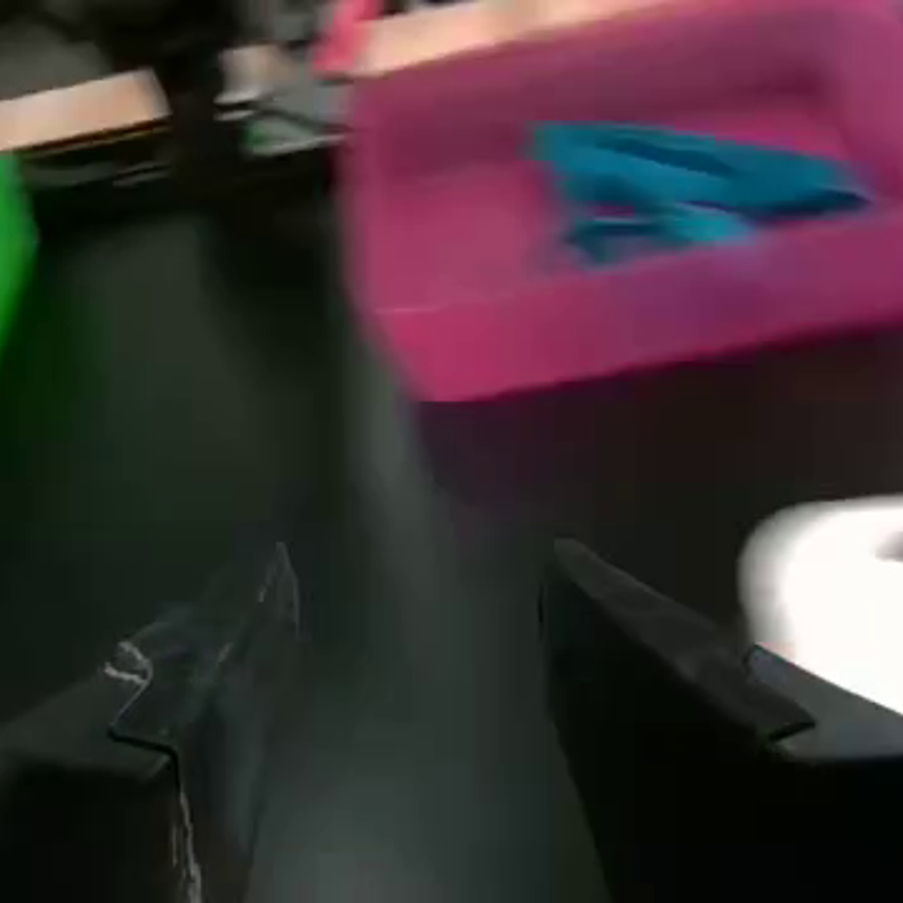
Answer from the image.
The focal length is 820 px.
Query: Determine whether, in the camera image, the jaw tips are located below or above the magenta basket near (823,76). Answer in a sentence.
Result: The jaw tips appear below the magenta basket near (823,76) in the camera image.
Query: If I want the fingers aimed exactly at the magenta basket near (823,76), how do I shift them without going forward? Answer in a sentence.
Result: Depth aside, aligning with the magenta basket needs a move of 22.9 cm to the right and 8.7 cm up.
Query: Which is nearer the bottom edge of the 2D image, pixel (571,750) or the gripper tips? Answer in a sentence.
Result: Pixel (571,750) is nearer the bottom of the 2D image than the gripper tips.
